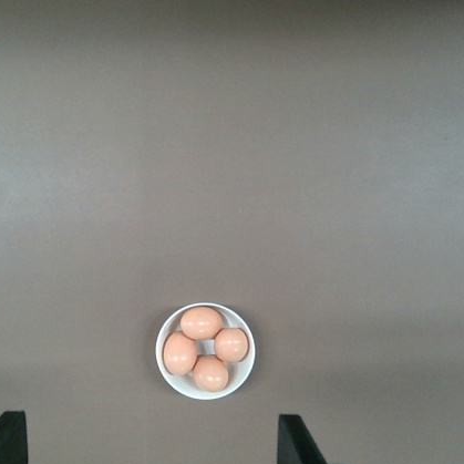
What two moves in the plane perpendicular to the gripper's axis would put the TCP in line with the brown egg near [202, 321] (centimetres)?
3.5 centimeters right, then 4.6 centimeters down
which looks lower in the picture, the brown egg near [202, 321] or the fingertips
The fingertips
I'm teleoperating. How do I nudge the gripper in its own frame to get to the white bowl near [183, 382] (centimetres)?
1.3 centimeters right, then 12.4 centimeters down, then 35.3 centimeters forward
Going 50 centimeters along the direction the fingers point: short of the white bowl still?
No
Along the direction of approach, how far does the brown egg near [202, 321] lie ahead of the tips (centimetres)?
34.8 centimeters
